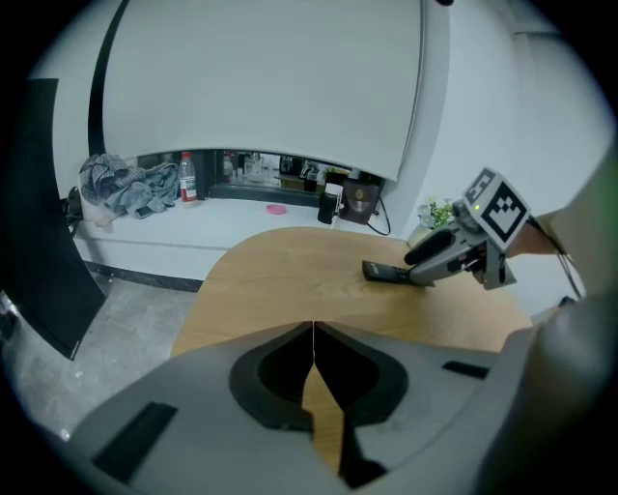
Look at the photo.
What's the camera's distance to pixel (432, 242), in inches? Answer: 8.4 in
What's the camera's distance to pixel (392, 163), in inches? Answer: 21.0 in
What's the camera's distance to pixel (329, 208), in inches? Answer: 22.0 in
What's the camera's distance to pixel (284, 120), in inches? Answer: 17.2 in
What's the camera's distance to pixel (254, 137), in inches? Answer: 18.2 in
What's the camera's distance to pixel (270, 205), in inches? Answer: 24.8 in
